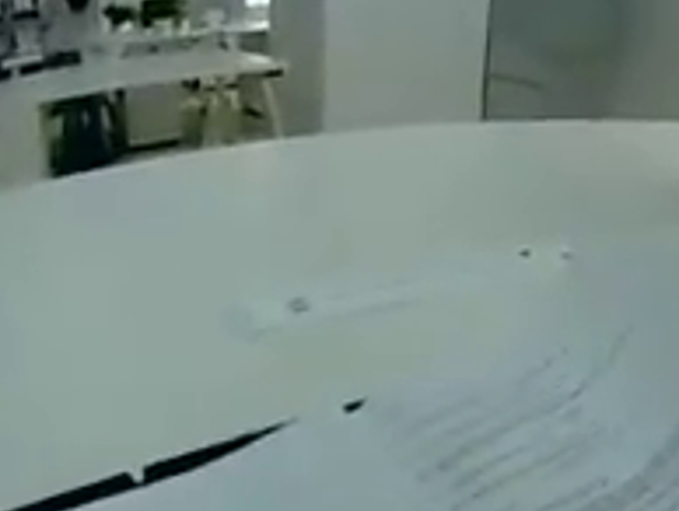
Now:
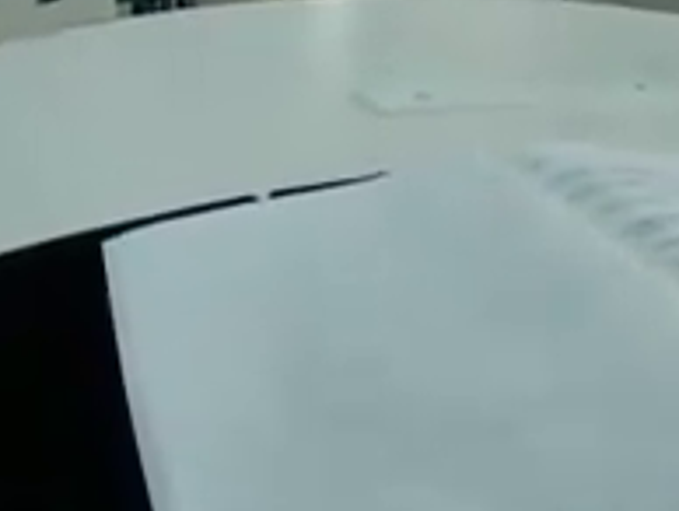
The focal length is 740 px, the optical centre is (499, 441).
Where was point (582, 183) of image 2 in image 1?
[441, 429]
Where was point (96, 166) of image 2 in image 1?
out of view
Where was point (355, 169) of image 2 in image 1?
[226, 425]
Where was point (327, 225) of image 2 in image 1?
out of view
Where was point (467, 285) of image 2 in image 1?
out of view
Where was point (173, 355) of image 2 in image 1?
out of view
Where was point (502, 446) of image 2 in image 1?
out of view
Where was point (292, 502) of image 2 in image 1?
out of view
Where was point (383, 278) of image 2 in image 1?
out of view
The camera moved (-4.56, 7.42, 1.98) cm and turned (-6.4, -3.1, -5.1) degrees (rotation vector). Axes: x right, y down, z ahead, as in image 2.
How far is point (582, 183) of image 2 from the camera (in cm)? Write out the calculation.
Same point in image 1: (441, 429)
Lens distortion: too large to triangulate
Depth ≈ 33.0 cm
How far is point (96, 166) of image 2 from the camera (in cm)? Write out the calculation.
Same point in image 1: out of view, so can't triangulate
Depth ≈ 33.7 cm
